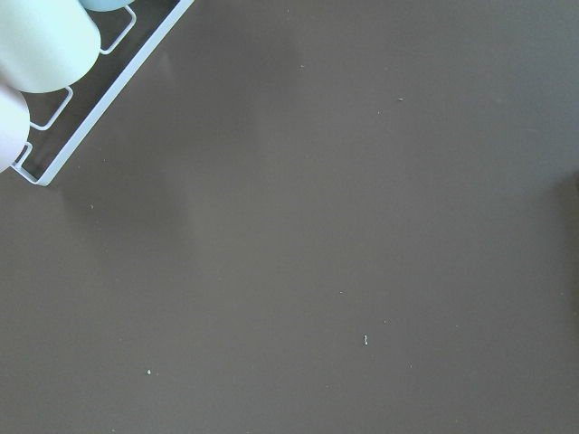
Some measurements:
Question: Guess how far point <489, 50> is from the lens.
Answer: 362 millimeters

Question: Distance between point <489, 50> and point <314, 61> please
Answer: 151 millimeters

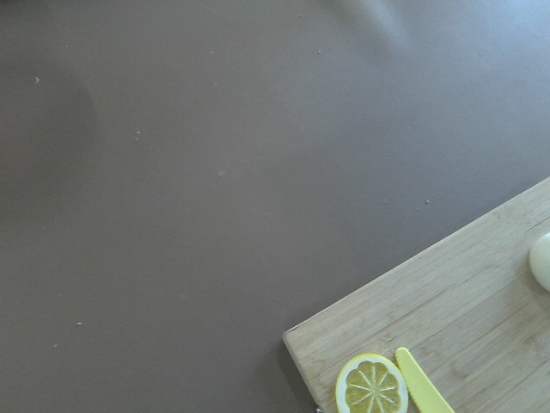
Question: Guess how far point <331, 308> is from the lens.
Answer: 340 millimeters

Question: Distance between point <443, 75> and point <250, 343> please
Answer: 379 millimeters

